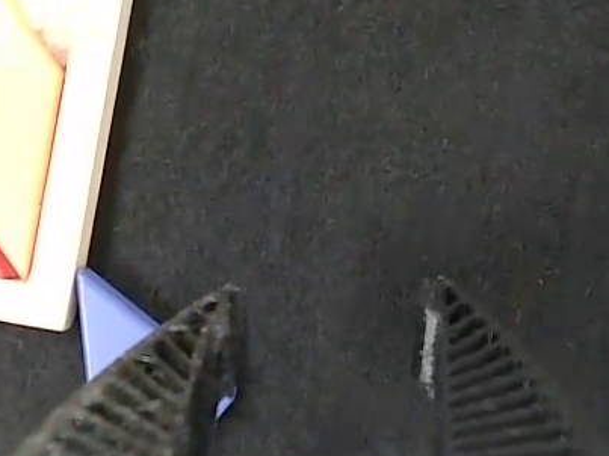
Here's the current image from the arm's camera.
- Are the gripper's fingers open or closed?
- The gripper's fingers are open, with a wide gap between them.
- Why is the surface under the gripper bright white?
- It isn't white; the surface under the gripper is dark, close to black.
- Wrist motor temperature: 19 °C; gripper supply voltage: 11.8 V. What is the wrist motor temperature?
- 19 °C
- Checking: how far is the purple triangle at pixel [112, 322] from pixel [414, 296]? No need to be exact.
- About 7 centimetres.
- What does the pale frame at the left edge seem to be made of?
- It seems to be made of light-coloured wood.
